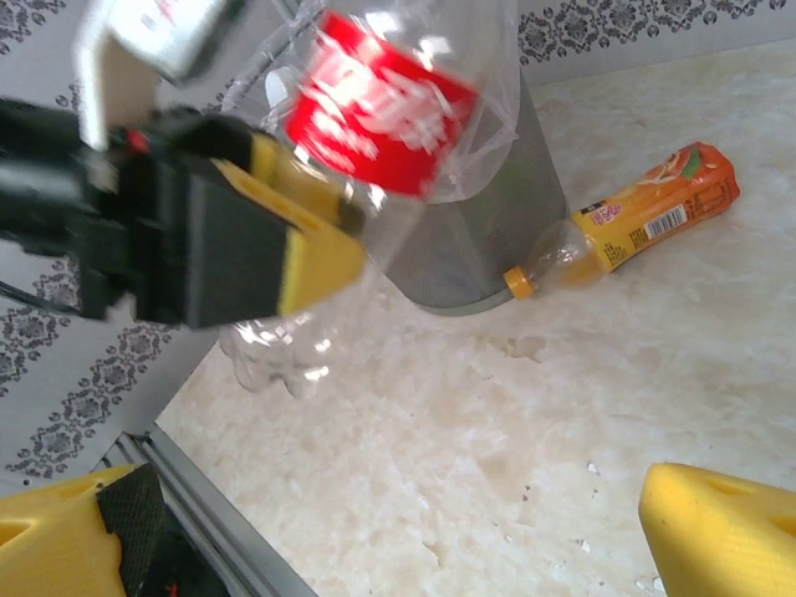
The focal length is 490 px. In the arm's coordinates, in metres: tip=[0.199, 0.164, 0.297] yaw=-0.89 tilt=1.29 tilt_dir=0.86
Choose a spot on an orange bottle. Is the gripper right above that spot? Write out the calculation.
Orange bottle: pixel (653, 218)
Spot straight below the gripper: below the picture
Error right in the picture ≈ 0.107 m
Error up in the picture ≈ 0.299 m
Picture right, in the arm's axes = (cos(yaw), sin(yaw)) = (cos(-0.89), sin(-0.89)) = (0.629, -0.777)
Picture up, in the arm's axes = (-sin(yaw), cos(yaw)) = (0.777, 0.629)
Move = error right × picture right + error up × picture up = 0.107 × (0.629, -0.777) + 0.299 × (0.777, 0.629) = (0.300, 0.105) m
Goal = tip + move = (0.199, 0.164) + (0.300, 0.105) = (0.499, 0.269) m
Distance to move = √(0.300² + 0.105²) = 0.318 m
Lined up (within 0.02 m)? 0.318 ≥ 0.02, so no
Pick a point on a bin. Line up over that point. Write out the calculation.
Bin: pixel (498, 236)
Spot straight below the gripper: below the picture
Error right in the picture ≈ -0.017 m
Error up in the picture ≈ 0.321 m
Picture right, in the arm's axes = (cos(yaw), sin(yaw)) = (cos(-0.89), sin(-0.89)) = (0.629, -0.777)
Picture up, in the arm's axes = (-sin(yaw), cos(yaw)) = (0.777, 0.629)
Move = error right × picture right + error up × picture up = -0.017 × (0.629, -0.777) + 0.321 × (0.777, 0.629) = (0.239, 0.215) m
Goal = tip + move = (0.199, 0.164) + (0.239, 0.215) = (0.438, 0.379) m
Distance to move = √(0.239² + 0.215²) = 0.321 m
Lined up before the move (within 0.02 m)? 0.321 ≥ 0.02, so no
